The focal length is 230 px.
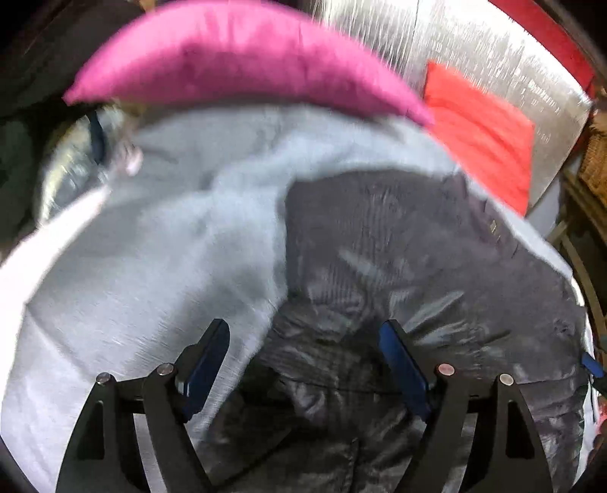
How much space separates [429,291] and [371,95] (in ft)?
0.710

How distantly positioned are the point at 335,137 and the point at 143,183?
0.834ft

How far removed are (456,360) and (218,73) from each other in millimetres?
302

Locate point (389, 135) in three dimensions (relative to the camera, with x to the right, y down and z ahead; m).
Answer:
(0.129, -0.186, 0.292)

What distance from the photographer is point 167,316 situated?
142 mm

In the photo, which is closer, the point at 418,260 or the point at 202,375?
the point at 202,375

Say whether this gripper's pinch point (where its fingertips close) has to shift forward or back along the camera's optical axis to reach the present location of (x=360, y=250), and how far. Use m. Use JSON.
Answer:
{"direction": "forward", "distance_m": 0.026}

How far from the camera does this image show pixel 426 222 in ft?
0.615

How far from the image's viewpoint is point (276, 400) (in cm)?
11.0

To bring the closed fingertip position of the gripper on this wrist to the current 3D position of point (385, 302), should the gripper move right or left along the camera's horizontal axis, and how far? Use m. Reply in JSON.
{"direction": "right", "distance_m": 0.051}

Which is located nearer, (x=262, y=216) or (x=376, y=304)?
(x=376, y=304)

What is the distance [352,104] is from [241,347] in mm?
270

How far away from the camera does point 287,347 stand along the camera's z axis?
0.427 ft

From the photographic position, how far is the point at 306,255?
157 mm

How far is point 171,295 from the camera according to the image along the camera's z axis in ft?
0.497

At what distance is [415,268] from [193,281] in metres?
0.163

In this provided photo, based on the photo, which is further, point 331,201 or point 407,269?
point 331,201

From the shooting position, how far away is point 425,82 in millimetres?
507

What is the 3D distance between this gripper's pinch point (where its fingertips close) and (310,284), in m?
0.025

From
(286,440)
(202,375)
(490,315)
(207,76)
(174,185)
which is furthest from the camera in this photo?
(174,185)

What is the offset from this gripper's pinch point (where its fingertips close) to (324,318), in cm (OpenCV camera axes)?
(1.3, 0.0, 0.4)

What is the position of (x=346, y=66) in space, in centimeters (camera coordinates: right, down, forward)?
(4.6, -20.1, 17.6)

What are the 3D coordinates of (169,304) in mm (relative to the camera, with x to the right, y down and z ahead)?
(-97, 32, 147)

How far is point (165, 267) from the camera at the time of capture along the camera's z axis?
16.5cm

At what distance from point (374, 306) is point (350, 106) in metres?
0.230

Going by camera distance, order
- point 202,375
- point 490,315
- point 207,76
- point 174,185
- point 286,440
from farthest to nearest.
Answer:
point 174,185
point 207,76
point 490,315
point 286,440
point 202,375

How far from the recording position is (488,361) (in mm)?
106
